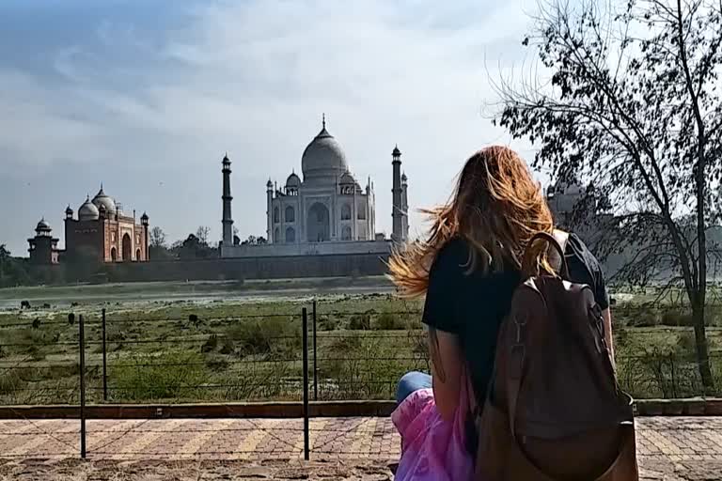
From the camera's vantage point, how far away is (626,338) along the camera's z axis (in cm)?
1170

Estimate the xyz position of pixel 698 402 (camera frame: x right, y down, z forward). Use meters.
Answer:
(2.95, 1.42, 6.76)

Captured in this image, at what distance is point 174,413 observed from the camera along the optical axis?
23.4ft

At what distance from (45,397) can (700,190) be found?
26.6 feet

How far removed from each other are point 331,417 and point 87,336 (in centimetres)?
1453

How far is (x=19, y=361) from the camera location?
13.3 meters

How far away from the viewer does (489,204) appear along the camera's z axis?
6.61 ft

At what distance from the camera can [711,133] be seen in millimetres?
9016

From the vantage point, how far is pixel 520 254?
6.47 feet

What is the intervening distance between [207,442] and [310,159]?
6560 centimetres

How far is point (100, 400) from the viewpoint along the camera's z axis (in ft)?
28.1

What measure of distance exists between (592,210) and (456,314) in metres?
8.07

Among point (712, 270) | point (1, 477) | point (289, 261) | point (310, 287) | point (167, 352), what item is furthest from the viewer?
point (289, 261)

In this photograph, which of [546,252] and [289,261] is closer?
[546,252]

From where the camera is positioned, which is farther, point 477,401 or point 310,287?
point 310,287

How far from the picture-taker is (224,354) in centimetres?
1405

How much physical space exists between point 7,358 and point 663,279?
11729 millimetres

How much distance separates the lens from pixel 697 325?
8781mm

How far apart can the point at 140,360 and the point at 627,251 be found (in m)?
7.29

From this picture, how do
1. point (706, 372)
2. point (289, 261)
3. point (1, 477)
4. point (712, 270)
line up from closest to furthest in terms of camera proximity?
point (1, 477), point (706, 372), point (712, 270), point (289, 261)

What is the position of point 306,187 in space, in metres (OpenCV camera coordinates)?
(-4.90, -4.81, 70.12)

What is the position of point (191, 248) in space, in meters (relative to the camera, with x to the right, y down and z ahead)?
(-16.23, 0.76, 74.06)

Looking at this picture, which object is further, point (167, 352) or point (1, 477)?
point (167, 352)
